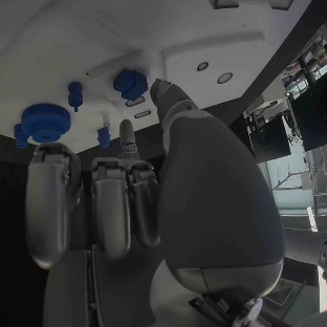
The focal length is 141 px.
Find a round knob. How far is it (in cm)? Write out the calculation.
Position in the image: (131, 83)
Edges: (120, 72), (142, 95)
Size in the image = √((142 − 120)² + (95 − 72)²) = 32 px
True size ≈ 2.7 cm
Distance from the camera = focal length × true size ÷ size in the image = 141 × 2.7 ÷ 32 = 11.9 cm
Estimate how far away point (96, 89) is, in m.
0.133
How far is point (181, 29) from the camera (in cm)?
10.1
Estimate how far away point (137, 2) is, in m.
0.072
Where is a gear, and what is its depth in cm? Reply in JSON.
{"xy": [45, 121], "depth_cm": 11.9}
